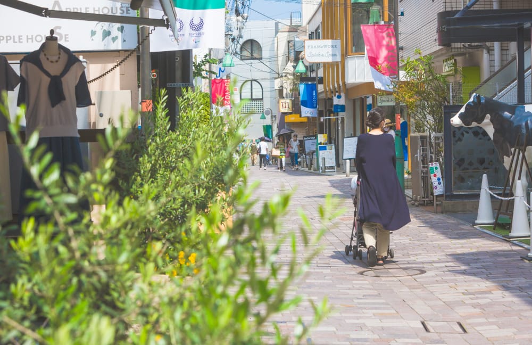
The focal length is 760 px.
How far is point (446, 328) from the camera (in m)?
6.121
